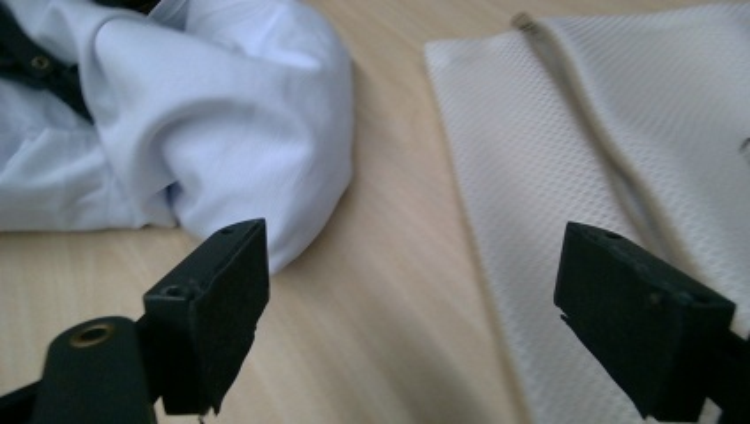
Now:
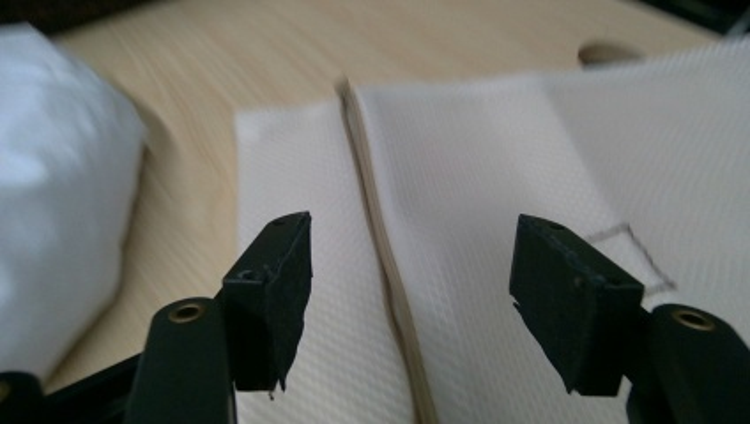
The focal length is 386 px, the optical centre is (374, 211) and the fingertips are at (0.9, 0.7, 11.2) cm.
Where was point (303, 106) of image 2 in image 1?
[485, 39]
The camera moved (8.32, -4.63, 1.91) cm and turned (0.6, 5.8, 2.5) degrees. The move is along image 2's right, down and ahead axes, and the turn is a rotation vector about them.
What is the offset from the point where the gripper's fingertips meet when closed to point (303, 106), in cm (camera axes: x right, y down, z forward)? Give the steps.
Match in image 1: (485, 39)
Lens distortion: small
Without the rotation = (485, 39) rotated by (-0.6, -5.8, -2.5) degrees = (436, 44)
Disparity in x = 436 - 303 = 133 px
Pixels from centre = 436 - 374 = 62 px
Depth = (focal length · move right - pixels from centre · move ahead) / disparity = (386 · 8.32 - 62 · 1.91) / 133 = (3211.52 - 118.42) / 133 = 3093.1 / 133 = 23.3 cm
Right of the camera = (x - centre x) · depth / focal length = (303 - 374) · 23.3 / 386 = -4.3 cm
Down from the camera = (y - centre y) · depth / focal length = (106 - 211) · 23.3 / 386 = -6.3 cm
Offset = (right, down, depth) - fingertips = (-4.3, -6.3, 23.3) - (0.9, 0.7, 11.2) = (-5.2, -7.0, 12.1) cm
Would closing now pinch that exact spot? no
